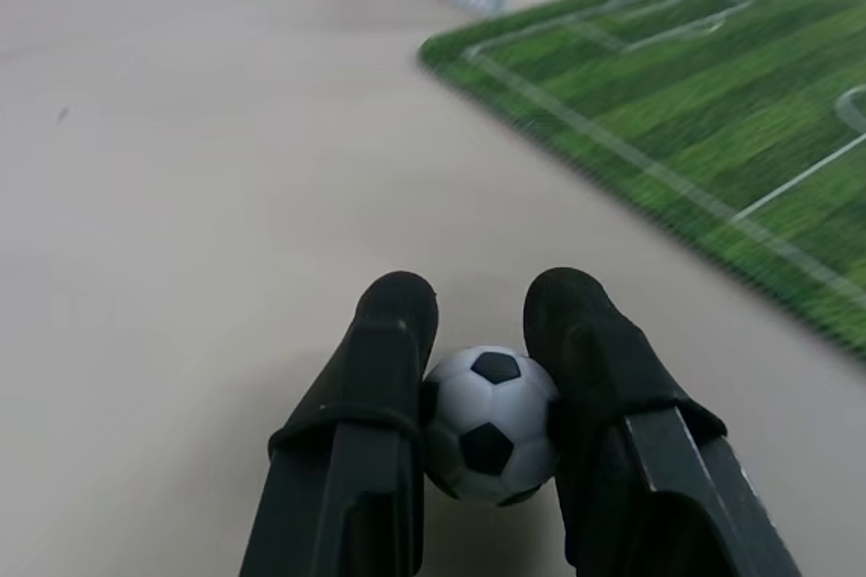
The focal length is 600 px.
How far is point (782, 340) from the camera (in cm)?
11.4
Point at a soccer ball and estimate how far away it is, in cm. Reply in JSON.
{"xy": [485, 422], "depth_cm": 7.6}
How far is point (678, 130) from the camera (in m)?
0.17
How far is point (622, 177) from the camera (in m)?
0.15
